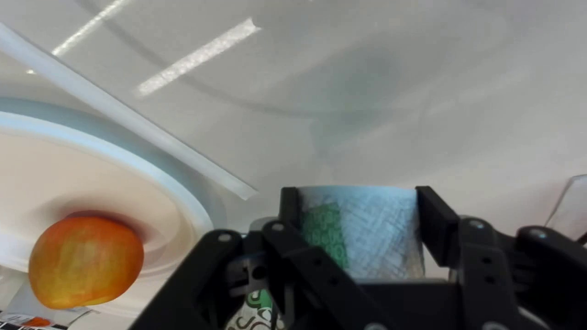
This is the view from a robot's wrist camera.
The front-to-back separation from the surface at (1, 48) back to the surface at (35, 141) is forty-seven millimetres.
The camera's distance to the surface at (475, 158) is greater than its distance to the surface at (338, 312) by one hundred fifty-seven millimetres.
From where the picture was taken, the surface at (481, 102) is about one hundred ninety-five millimetres away.
